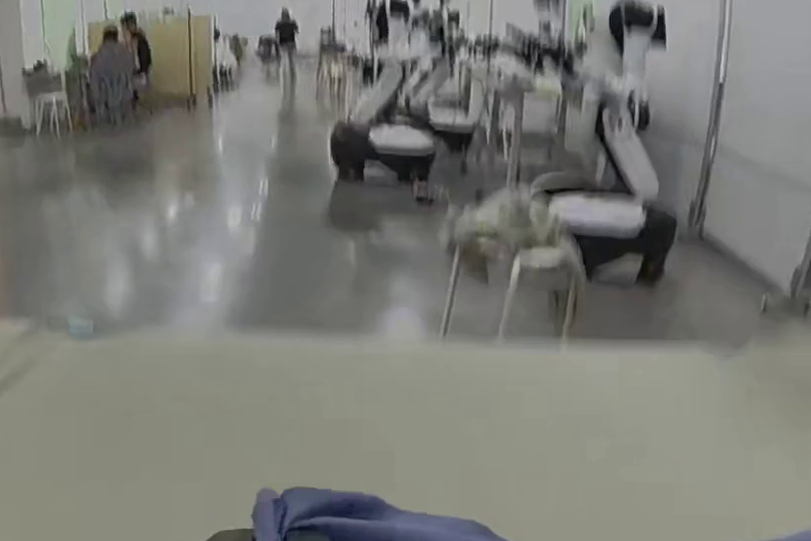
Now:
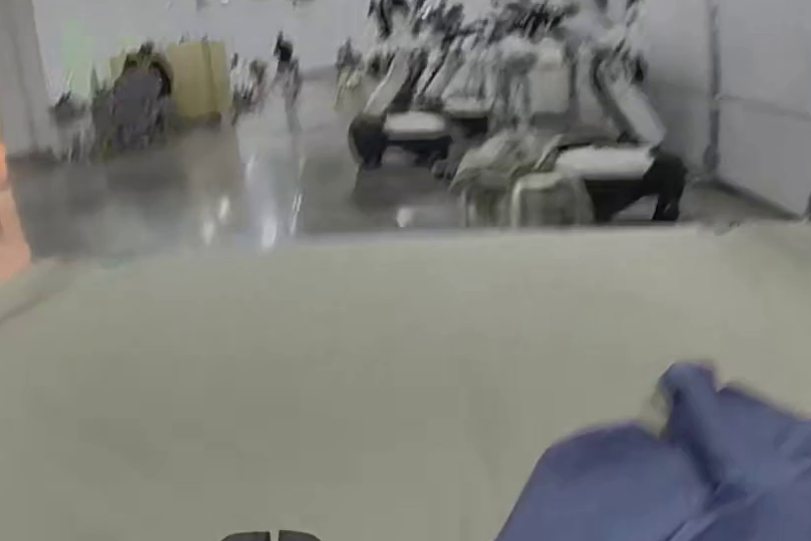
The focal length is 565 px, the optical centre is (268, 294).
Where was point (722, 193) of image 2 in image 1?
[705, 250]
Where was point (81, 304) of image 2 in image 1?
[44, 403]
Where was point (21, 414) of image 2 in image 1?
out of view
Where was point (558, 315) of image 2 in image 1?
[564, 490]
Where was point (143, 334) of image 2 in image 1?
[115, 470]
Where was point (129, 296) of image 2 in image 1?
[98, 398]
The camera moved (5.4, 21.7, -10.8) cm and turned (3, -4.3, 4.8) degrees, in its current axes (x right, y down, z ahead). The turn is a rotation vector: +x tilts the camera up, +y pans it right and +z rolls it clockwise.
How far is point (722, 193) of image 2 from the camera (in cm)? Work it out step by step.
In image 1: (705, 250)
Lens distortion: too large to triangulate
Estimated depth ≈ 271.3 cm
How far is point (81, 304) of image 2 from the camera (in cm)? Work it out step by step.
In image 1: (44, 403)
Lens distortion: too large to triangulate
Estimated depth ≈ 92.9 cm
